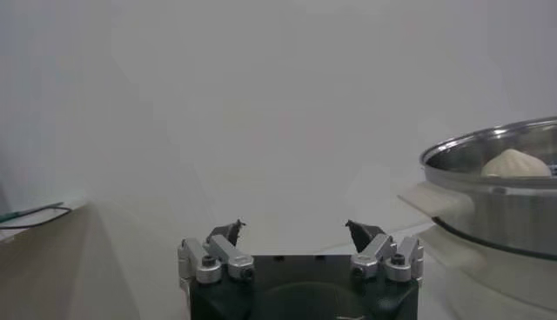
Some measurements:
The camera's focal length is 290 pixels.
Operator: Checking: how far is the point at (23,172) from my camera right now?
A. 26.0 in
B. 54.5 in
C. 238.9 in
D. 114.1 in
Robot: A.
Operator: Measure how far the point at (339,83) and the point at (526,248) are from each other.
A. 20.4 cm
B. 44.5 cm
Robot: B.
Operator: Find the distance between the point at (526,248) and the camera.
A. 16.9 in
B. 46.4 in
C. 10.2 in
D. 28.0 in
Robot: C.
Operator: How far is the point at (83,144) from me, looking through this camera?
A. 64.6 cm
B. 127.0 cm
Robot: A.
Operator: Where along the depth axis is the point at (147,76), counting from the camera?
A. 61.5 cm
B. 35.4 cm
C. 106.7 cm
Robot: A.
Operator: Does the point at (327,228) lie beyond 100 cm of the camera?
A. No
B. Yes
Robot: A.
